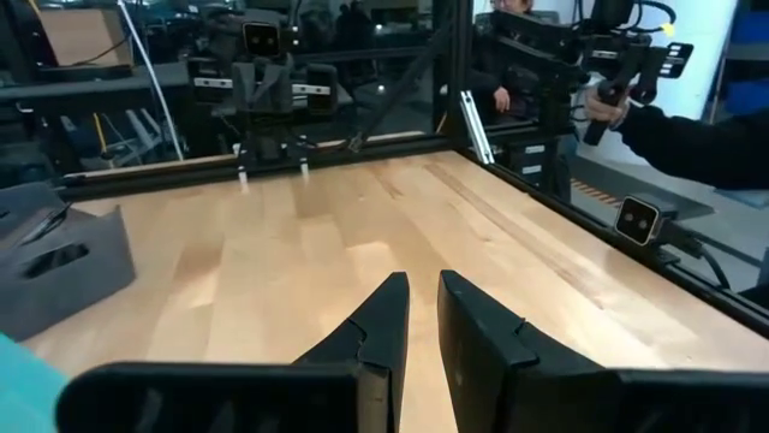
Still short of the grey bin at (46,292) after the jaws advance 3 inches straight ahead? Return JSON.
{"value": true}
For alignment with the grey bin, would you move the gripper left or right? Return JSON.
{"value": "left"}
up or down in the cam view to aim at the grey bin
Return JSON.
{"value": "down"}
